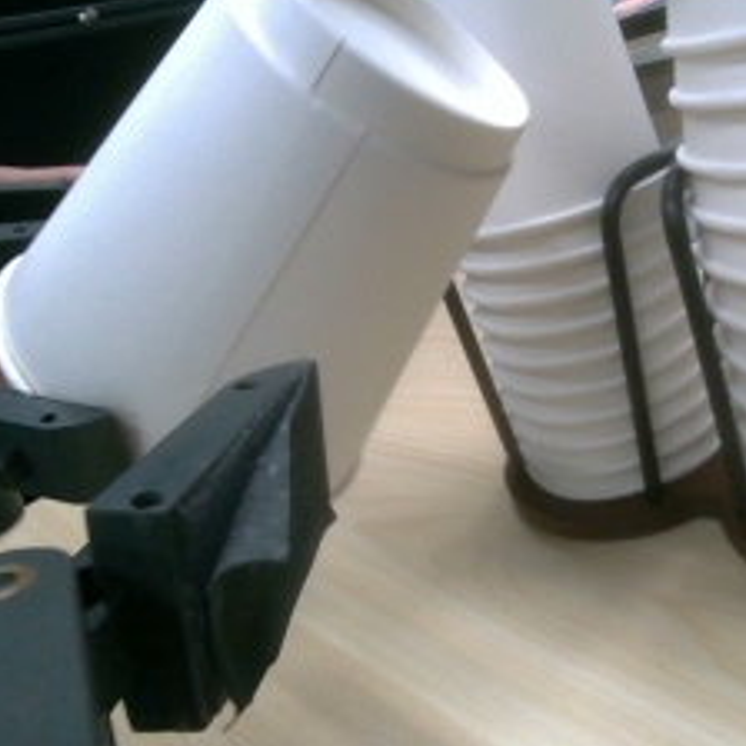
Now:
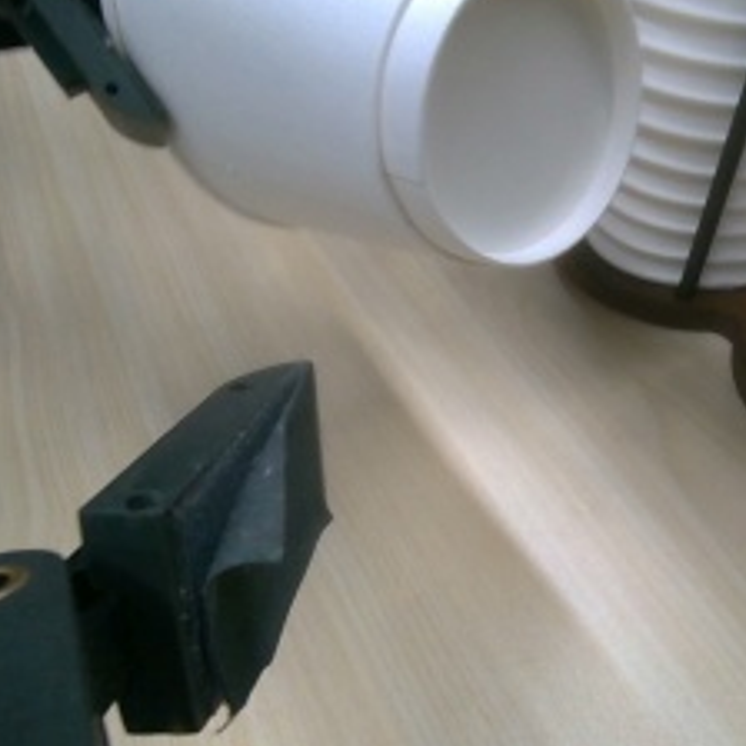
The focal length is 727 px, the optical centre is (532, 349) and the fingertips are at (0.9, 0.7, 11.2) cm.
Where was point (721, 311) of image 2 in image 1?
[693, 495]
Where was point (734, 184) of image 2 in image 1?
[646, 381]
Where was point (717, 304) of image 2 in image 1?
[687, 491]
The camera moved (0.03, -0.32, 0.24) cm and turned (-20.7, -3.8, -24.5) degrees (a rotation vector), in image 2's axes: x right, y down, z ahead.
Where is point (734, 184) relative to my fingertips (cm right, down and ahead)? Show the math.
In image 1: (646, 381)
Lens distortion: small
Without the rotation = (646, 381) rotated by (20.7, 3.8, 24.5) degrees = (733, 176)
Parallax in y = 176 - 184 = -8 px, too small to triangulate
Depth ≈ 23.9 cm
Right of the camera = (x - centre x) * depth / focal length = (734 - 532) * 23.9 / 727 = 6.6 cm
Down from the camera = (y - centre y) * depth / focal length = (184 - 349) * 23.9 / 727 = -5.4 cm
From the fingertips = (right, down, depth) - fingertips = (6.6, -5.4, 23.9) - (0.9, 0.7, 11.2) = (5.7, -6.1, 12.7) cm
Would the fingertips close on that exact spot? no
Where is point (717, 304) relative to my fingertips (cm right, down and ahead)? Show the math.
In image 1: (687, 491)
Lens distortion: small
Without the rotation = (687, 491) rotated by (20.7, 3.8, 24.5) degrees = (716, 295)
Parallax in y = 295 - 304 = -9 px, too small to triangulate
Depth ≈ 26.6 cm
Right of the camera = (x - centre x) * depth / focal length = (717 - 532) * 26.6 / 727 = 6.8 cm
Down from the camera = (y - centre y) * depth / focal length = (304 - 349) * 26.6 / 727 = -1.6 cm
From the fingertips = (right, down, depth) - fingertips = (6.8, -1.6, 26.6) - (0.9, 0.7, 11.2) = (5.9, -2.3, 15.4) cm
Would the fingertips close on that exact spot? no
